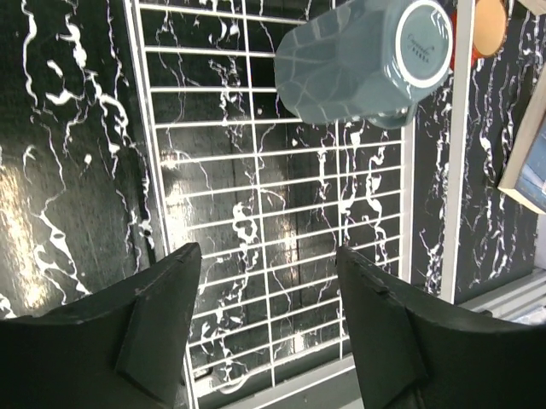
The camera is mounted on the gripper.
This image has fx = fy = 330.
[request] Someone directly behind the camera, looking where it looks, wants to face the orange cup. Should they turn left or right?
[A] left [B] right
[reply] B
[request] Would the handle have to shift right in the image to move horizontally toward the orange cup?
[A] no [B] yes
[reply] B
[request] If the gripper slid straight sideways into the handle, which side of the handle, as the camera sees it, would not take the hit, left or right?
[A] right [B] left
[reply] A
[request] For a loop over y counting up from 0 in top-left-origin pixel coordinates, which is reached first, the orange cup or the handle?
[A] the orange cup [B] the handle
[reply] A
